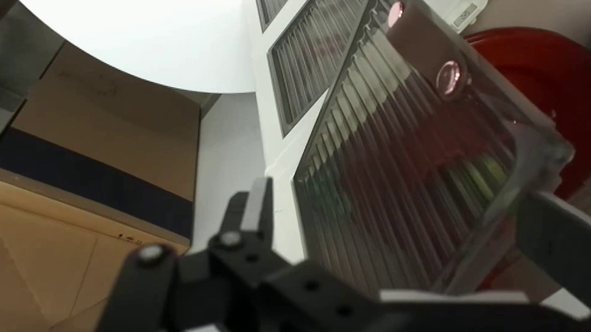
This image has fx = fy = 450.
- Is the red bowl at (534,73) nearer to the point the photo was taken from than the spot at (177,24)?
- Yes
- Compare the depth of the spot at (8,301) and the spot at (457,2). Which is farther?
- The spot at (8,301), it's more distant.
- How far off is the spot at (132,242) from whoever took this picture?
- Its depth is about 121.8 cm.
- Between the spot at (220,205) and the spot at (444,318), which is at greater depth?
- That's the spot at (220,205).
